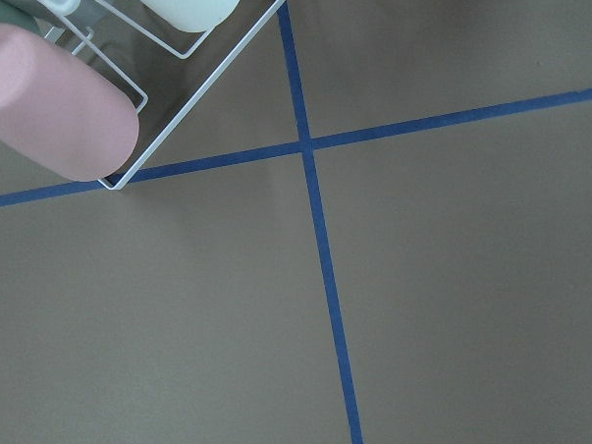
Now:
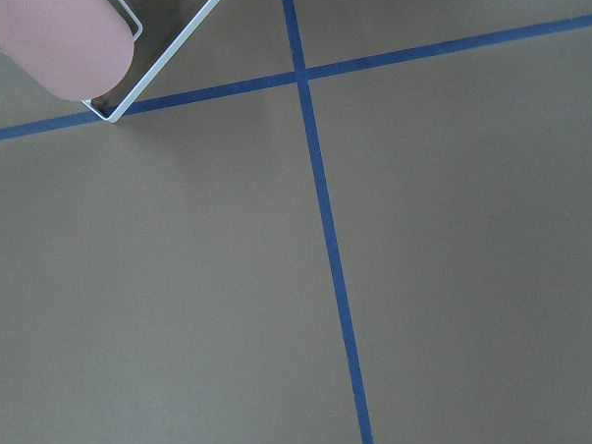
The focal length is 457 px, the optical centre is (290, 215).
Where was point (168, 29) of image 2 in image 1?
[173, 98]
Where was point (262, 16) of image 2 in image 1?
[268, 85]
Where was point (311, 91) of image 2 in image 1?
[316, 161]
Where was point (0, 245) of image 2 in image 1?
[6, 308]
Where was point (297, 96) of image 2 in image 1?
[302, 166]
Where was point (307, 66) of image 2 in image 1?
[312, 136]
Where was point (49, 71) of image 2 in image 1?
[54, 162]
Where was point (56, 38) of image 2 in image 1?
[61, 137]
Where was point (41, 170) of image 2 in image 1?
[47, 235]
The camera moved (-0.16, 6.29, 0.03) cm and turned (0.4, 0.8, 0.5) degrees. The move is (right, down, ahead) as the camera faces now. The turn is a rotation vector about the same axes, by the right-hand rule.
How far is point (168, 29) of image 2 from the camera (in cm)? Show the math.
In image 1: (173, 98)
Lens distortion: small
Without the rotation = (173, 98) rotated by (-0.4, -0.8, -0.5) degrees = (165, 102)
Disparity in y = 102 - 29 = 73 px
Pixels from centre = 102 - 215 = -113 px
Depth = (focal length * move down - pixels from centre * move ahead) / disparity = (457 * 6.29 - (-113) * 0.03) / 73 = (2874.53 - (-3.39)) / 73 = 2877.92 / 73 = 39.4 cm
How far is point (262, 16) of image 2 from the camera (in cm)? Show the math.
In image 1: (268, 85)
Lens distortion: small
Without the rotation = (268, 85) rotated by (-0.4, -0.8, -0.5) degrees = (261, 89)
Disparity in y = 89 - 16 = 73 px
Pixels from centre = 89 - 215 = -126 px
Depth = (focal length * move down - pixels from centre * move ahead) / disparity = (457 * 6.29 - (-126) * 0.03) / 73 = (2874.53 - (-3.78)) / 73 = 2878.31 / 73 = 39.4 cm
